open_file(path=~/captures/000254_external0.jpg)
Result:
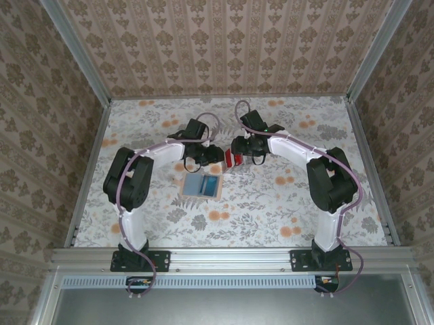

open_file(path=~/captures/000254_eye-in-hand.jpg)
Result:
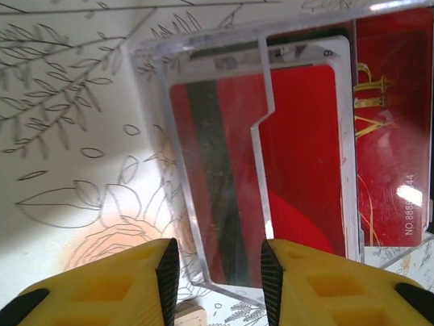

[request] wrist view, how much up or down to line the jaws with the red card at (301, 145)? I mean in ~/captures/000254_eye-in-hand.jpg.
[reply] Estimate: 26 millimetres up.
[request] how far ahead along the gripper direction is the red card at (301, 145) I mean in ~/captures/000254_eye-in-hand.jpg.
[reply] Looks like 20 millimetres.
